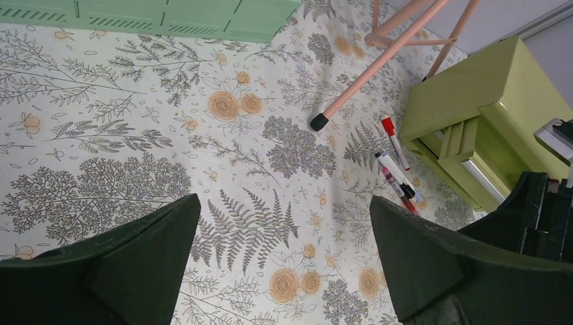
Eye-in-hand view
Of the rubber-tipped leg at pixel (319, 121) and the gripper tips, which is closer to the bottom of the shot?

The gripper tips.

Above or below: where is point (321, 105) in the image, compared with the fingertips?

Above.

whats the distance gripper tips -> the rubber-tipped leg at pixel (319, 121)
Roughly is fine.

Roughly 30 cm.

